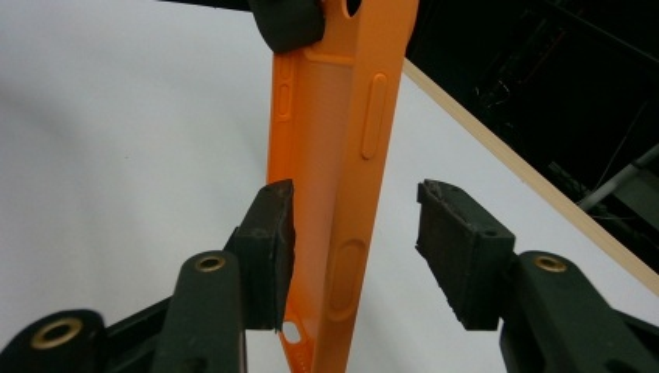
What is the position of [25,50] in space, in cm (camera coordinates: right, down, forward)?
(-26.0, -11.7, 28.8)

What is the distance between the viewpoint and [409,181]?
1.089ft

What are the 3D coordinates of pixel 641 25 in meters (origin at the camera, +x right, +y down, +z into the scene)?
(1.170, -0.603, 1.258)

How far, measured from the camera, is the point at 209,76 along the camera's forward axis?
0.348m

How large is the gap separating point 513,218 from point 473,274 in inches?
12.31

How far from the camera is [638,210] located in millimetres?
1325

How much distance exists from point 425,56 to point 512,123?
2.358ft

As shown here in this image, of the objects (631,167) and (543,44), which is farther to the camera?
(543,44)

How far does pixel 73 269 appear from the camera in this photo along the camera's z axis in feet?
0.598

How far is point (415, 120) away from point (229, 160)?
0.251 metres

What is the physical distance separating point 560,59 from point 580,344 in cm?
204.0

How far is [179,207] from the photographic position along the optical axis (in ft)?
0.755

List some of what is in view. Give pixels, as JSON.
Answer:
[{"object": "case", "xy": [342, 156]}]

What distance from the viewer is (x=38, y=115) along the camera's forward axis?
0.805 feet

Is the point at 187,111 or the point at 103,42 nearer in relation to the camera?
the point at 187,111

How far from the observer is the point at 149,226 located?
21.4 centimetres

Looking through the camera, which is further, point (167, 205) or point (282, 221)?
point (167, 205)

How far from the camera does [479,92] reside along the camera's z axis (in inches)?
66.93
